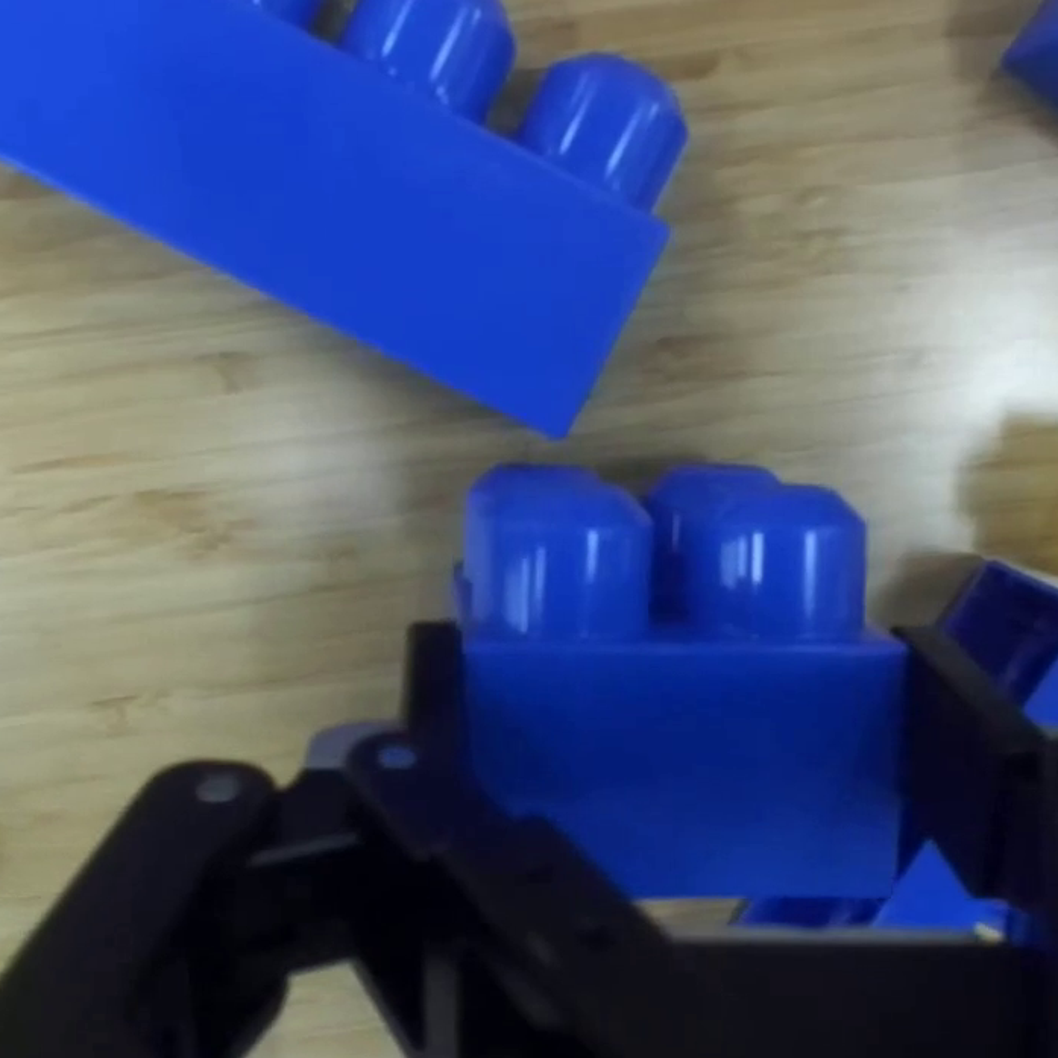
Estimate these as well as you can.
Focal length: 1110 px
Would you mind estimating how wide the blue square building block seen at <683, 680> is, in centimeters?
5.9 cm
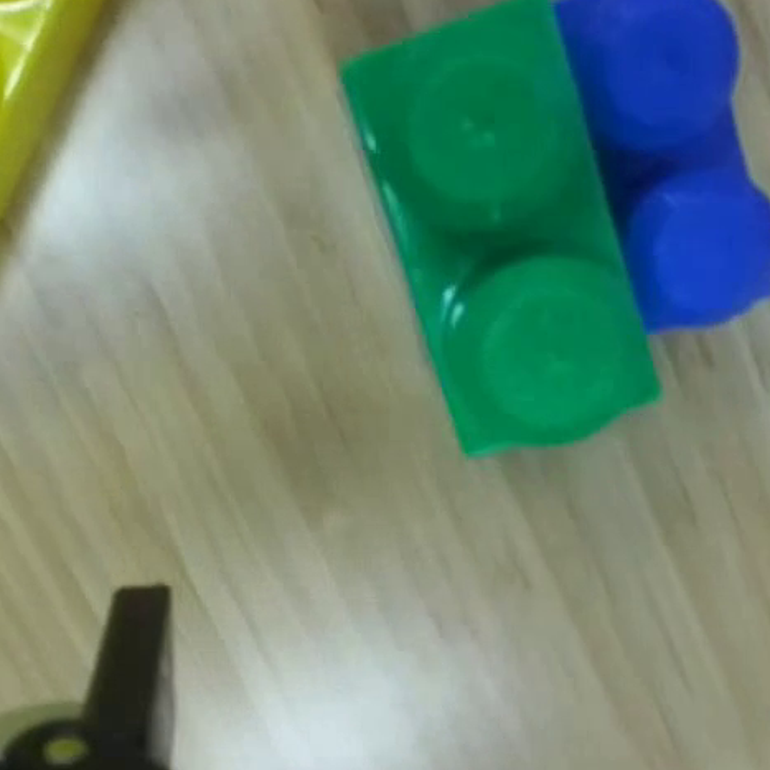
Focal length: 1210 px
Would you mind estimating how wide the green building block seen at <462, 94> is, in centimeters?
3.0 cm
